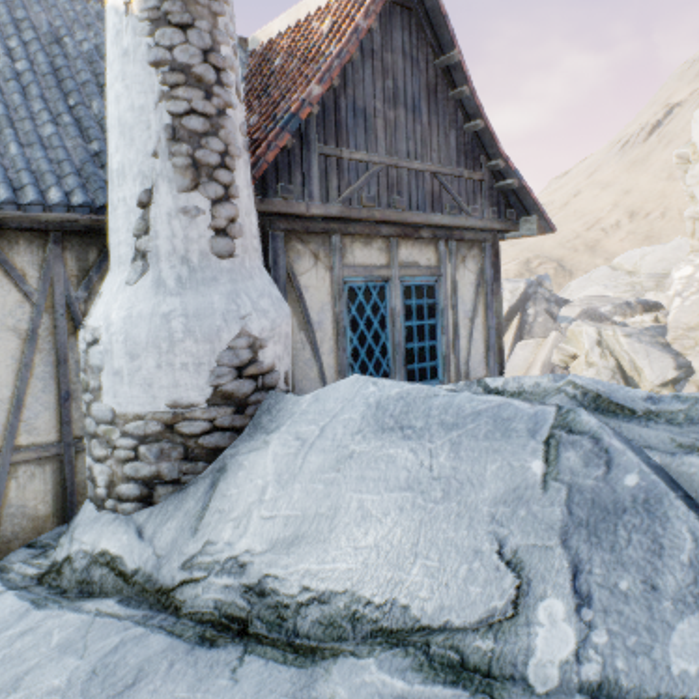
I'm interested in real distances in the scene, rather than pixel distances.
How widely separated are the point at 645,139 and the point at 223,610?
83807 mm

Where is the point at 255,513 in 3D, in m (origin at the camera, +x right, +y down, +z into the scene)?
(-0.60, 1.01, 3.74)

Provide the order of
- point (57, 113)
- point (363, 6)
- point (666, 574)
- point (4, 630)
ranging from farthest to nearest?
point (363, 6) > point (57, 113) > point (4, 630) > point (666, 574)

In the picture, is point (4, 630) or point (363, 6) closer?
point (4, 630)

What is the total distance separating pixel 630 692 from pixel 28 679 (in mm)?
2691

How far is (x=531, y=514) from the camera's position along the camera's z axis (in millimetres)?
3169

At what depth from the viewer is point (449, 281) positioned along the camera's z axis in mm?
7481

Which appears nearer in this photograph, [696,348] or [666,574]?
[666,574]

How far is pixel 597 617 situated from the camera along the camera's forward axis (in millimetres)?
2804

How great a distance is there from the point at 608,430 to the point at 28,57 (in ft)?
19.9

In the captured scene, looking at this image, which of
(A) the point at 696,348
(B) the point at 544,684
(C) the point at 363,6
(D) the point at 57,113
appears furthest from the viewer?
(A) the point at 696,348

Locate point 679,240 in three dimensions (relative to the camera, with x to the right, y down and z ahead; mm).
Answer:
(21567, -7303, 40592)

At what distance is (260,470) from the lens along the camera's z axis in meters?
3.96

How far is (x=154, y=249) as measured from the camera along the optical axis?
4348mm

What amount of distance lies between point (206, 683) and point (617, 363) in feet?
97.1

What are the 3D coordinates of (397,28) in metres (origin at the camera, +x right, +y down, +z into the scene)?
(0.52, -3.55, 6.49)

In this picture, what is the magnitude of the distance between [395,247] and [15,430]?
4210 millimetres

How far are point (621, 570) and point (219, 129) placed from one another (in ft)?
12.7

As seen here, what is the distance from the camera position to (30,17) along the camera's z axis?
603 cm

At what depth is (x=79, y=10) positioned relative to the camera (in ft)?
21.8

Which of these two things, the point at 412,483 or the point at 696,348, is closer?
the point at 412,483

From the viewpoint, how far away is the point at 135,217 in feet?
14.3

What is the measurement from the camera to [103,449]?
170 inches
